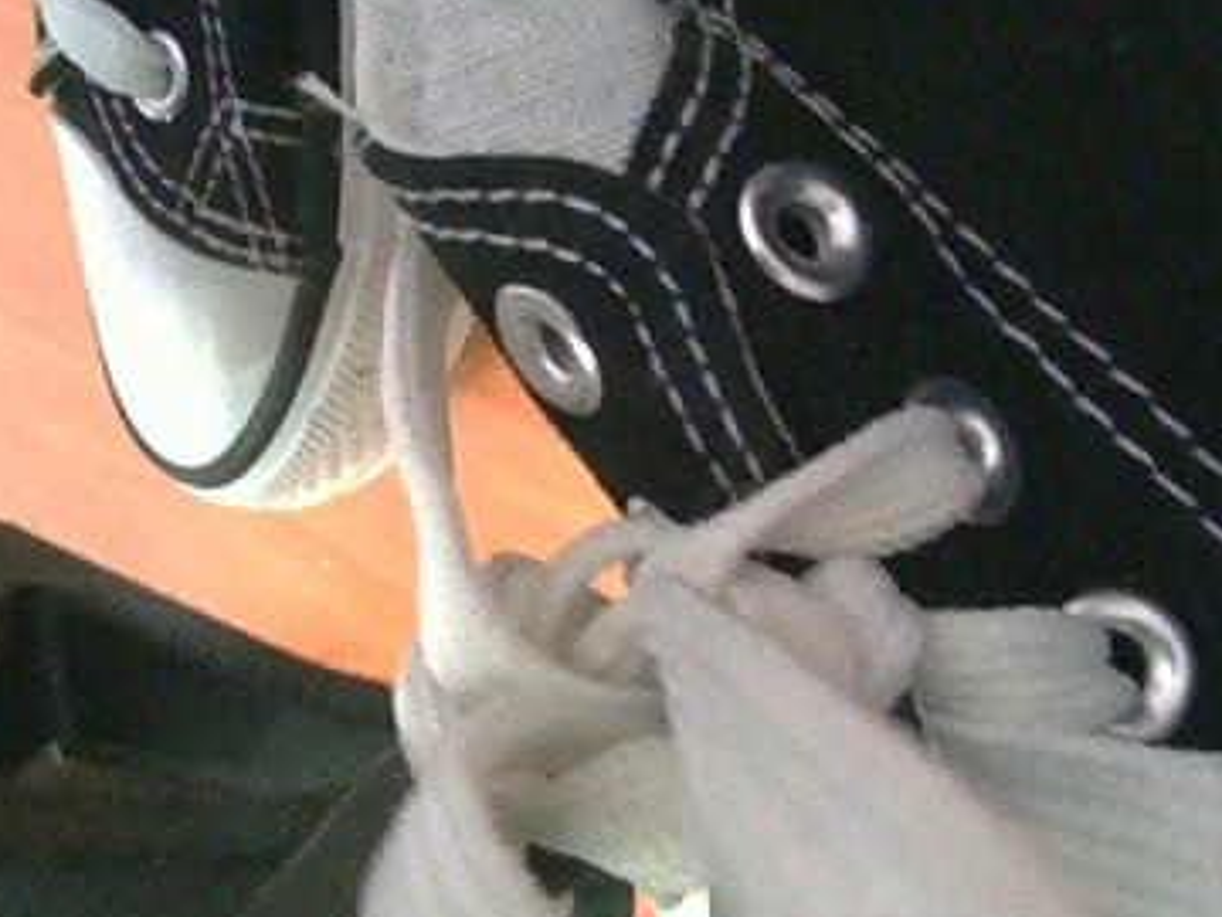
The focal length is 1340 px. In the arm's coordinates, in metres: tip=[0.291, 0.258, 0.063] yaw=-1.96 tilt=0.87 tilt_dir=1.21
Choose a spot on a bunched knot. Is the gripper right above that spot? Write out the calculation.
Bunched knot: at (660, 630)
Where the gripper would land: (590, 812)
Gap right in the image ~ 0.004 m
Gap up in the image ~ 0.018 m
Image right, in the arm's axes = (cos(yaw), sin(yaw)) = (cos(-1.96), sin(-1.96)) = (-0.379, -0.925)
Image up, in the arm's axes = (-sin(yaw), cos(yaw)) = (0.925, -0.379)
Move = gap right * image right + gap up * image up = 0.004 * (-0.379, -0.925) + 0.018 * (0.925, -0.379) = (0.015, -0.011) m
Target = tip + move = (0.291, 0.258) + (0.015, -0.011) = (0.306, 0.247) m
Distance to move = sqrt(0.015**2 + (-0.011)**2) = 0.019 m
Lined up (within 0.02 m)? 0.019 < 0.02, so yes
